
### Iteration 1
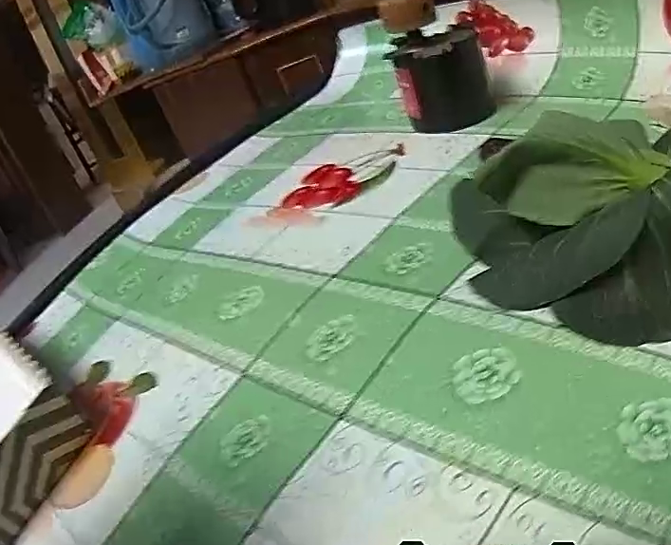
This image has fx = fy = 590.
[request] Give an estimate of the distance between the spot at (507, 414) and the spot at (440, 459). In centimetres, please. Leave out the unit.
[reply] 2.4

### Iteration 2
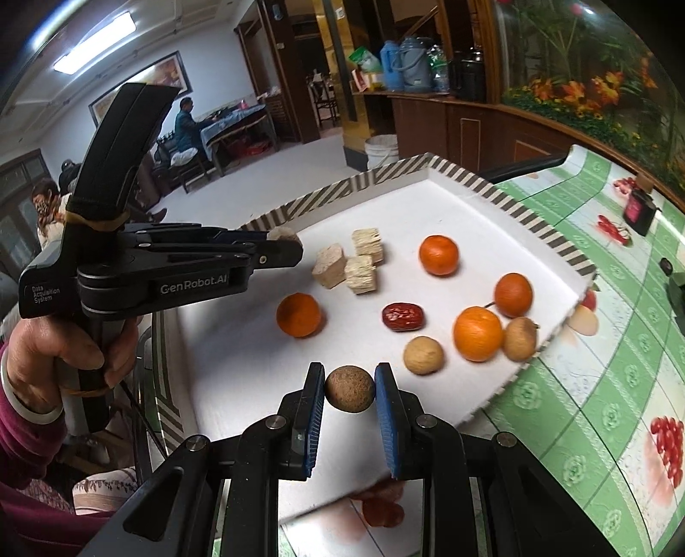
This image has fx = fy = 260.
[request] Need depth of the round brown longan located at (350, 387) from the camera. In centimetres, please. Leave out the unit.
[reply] 10.9

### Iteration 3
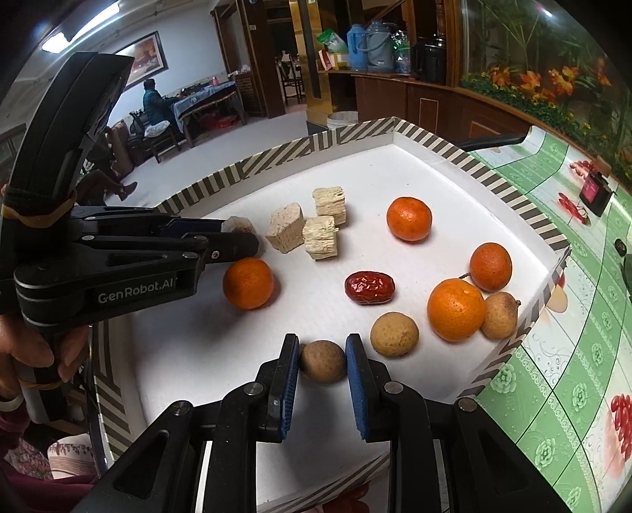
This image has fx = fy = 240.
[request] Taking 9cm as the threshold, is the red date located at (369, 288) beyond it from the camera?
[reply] Yes
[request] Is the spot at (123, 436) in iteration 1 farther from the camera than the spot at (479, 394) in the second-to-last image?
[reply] Yes

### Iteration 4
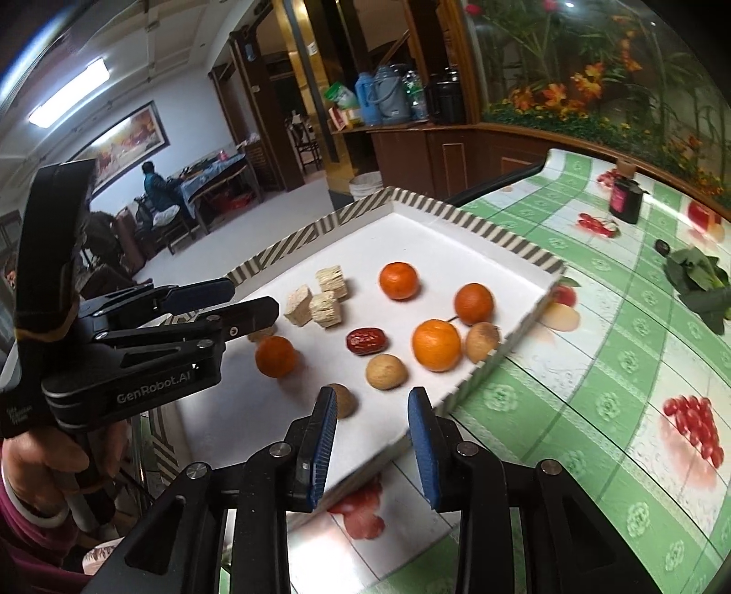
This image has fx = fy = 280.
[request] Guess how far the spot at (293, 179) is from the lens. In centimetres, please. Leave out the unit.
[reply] 329.7
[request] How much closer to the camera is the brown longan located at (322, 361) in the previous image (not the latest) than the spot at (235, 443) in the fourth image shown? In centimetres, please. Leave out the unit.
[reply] 6.7
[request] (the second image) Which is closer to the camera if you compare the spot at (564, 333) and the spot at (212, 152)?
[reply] spot at (564, 333)
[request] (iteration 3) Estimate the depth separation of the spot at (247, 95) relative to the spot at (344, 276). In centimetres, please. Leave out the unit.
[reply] 260.5
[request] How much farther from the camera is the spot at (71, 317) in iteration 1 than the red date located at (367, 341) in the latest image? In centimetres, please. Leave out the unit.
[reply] 17.0
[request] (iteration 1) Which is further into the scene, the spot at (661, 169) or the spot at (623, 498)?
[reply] spot at (661, 169)
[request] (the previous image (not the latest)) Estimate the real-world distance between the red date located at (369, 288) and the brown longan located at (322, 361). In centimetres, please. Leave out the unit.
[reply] 4.9
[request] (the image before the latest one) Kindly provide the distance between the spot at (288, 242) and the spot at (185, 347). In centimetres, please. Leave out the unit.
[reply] 9.8
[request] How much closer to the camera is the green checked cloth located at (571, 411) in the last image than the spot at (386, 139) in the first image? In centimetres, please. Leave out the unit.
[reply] 24.1
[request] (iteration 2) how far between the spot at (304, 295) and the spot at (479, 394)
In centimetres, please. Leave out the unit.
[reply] 13.1
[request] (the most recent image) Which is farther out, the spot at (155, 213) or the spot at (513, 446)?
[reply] spot at (155, 213)
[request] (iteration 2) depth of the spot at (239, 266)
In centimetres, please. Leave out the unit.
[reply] 11.6
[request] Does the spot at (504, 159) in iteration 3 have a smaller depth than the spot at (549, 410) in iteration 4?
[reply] No
